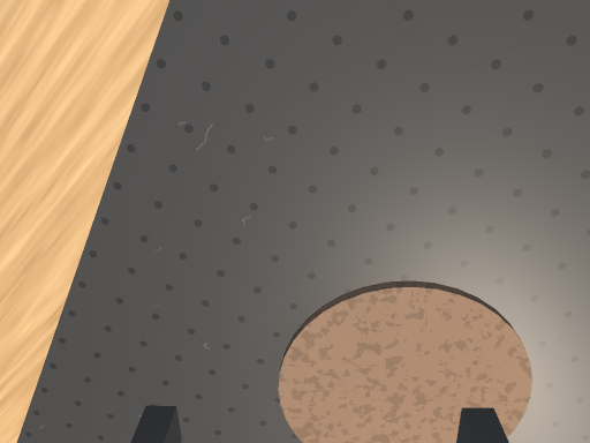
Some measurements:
What depth would a depth sensor at the camera report for the surface at (236, 382)?
19 cm.

From where this photo was taken, how far away is the coaster at pixel (401, 366)?
17 cm.

farther from camera: the surface at (98, 418) or the surface at (240, 239)?
The surface at (98, 418).

What's the distance to the surface at (247, 218) from the camera position?
16 cm.

What distance separates the surface at (502, 330) from the camera?
16 cm.

